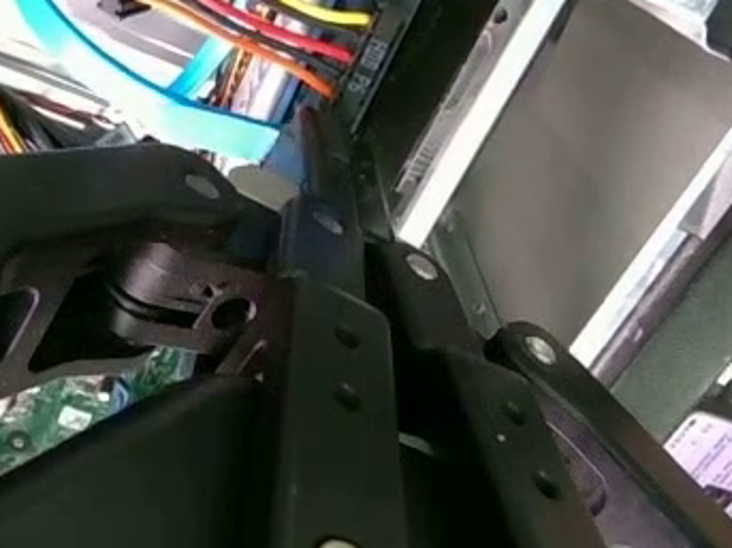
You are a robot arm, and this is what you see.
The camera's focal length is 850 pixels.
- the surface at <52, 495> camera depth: 68 millimetres
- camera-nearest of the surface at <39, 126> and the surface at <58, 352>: the surface at <58, 352>
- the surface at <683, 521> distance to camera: 105 millimetres
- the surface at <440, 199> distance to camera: 174 millimetres
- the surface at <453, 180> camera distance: 172 millimetres
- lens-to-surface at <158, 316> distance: 112 millimetres
